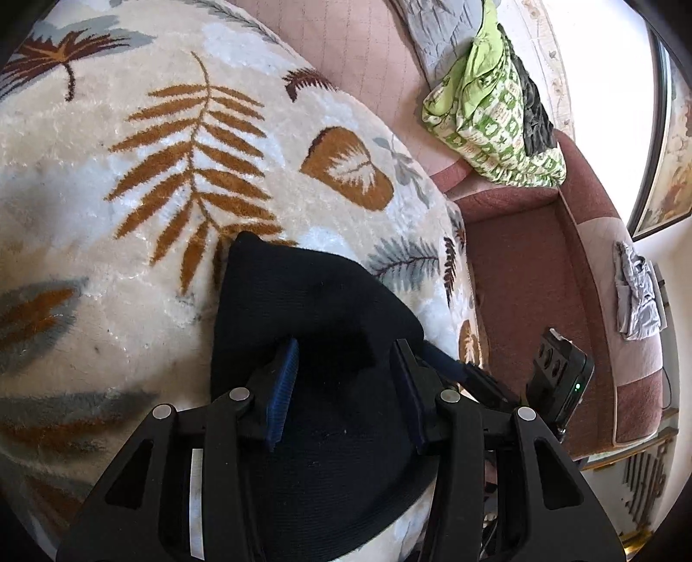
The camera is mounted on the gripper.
**Point (543, 242) and point (398, 282): which is further from the camera?**
point (543, 242)

**What's the camera's distance to point (258, 249), in inches? Spell it out.**
five inches

**In this picture, how far from the camera is point (411, 169), in inches? Spell it out.**
seventeen inches

**Point (258, 249) and point (411, 169): distance, in inches? Spell it out.**
sixteen inches

